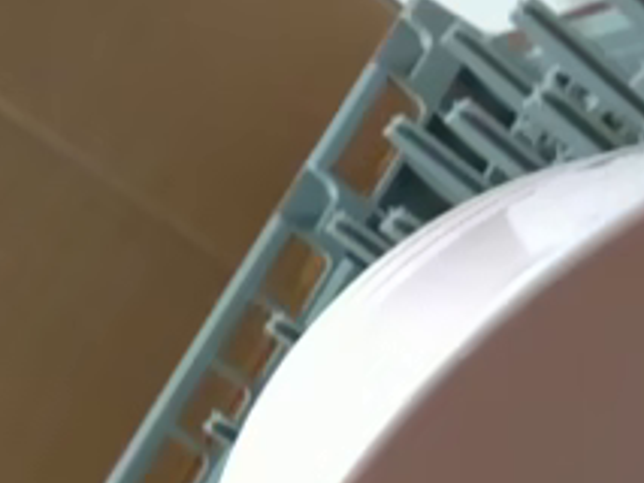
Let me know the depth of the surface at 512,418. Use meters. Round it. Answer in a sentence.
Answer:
Relative to the camera, the surface at 512,418 sits at a depth of 0.13 meters.
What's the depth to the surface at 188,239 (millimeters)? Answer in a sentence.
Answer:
The surface at 188,239 appears at a camera distance of 647 millimeters.
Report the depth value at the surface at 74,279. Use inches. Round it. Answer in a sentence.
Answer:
From the lens, the surface at 74,279 is about 24 inches away.
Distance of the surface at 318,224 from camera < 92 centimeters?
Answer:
yes
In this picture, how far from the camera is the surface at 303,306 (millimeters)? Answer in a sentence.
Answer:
The estimated depth of the surface at 303,306 from the camera is 491 millimeters.
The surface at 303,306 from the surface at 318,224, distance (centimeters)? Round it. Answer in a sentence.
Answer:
The direct distance between the surface at 303,306 and the surface at 318,224 works out to 4 centimeters.
